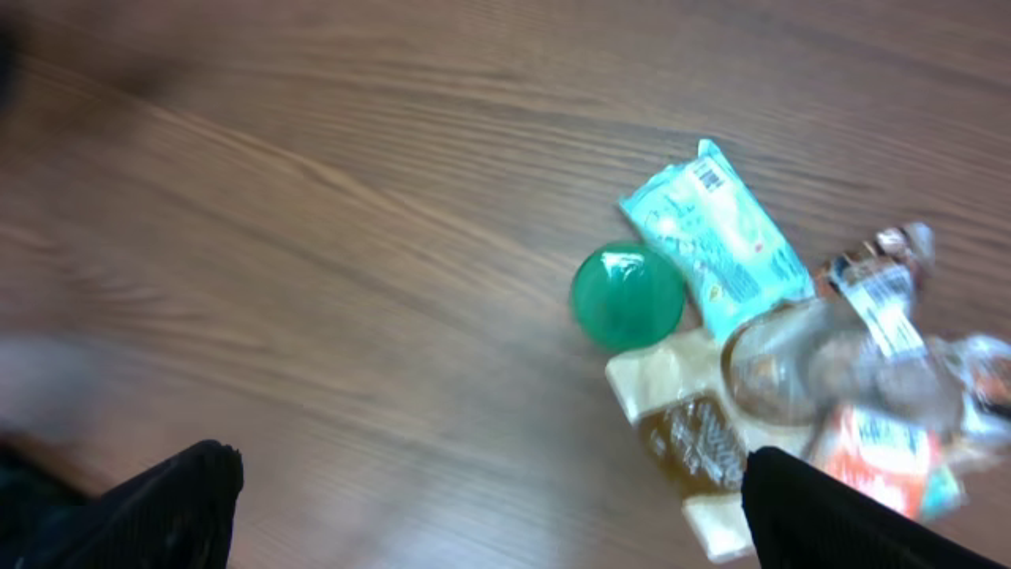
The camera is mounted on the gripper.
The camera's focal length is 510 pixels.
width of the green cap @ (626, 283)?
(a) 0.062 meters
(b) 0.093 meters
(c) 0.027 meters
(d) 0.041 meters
(a)
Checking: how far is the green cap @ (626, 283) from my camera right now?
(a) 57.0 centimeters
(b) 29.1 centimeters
(b)
